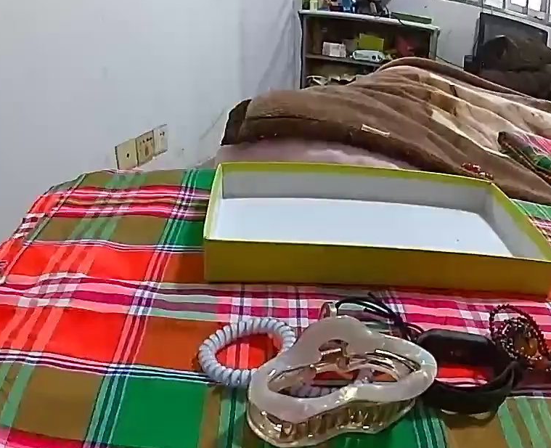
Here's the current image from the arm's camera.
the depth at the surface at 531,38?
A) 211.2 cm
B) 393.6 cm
A)
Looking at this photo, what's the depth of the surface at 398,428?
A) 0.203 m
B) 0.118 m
A)
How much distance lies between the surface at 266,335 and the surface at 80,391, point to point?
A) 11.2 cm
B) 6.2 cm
A)
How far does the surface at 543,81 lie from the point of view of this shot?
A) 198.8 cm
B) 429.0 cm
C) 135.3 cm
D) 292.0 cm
A)
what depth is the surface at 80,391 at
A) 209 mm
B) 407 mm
A)
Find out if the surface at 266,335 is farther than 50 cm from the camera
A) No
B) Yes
A)
